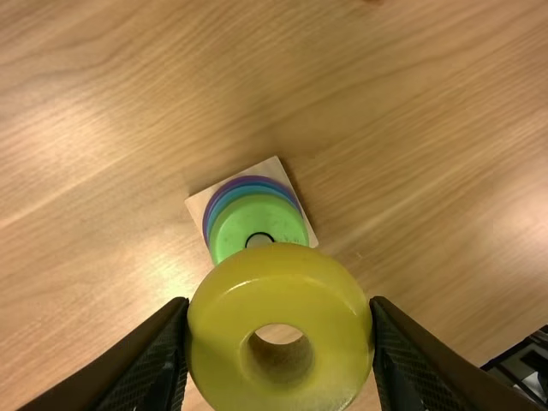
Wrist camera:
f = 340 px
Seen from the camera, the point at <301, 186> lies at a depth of 0.296 m.
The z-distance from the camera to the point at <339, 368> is 0.074 m.
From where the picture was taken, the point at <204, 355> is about 0.074 m away.
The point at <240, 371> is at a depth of 0.075 m.
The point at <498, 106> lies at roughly 0.312 m from the camera.
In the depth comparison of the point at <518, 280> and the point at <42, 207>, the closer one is the point at <42, 207>.
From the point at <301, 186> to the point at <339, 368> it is 0.229 m.
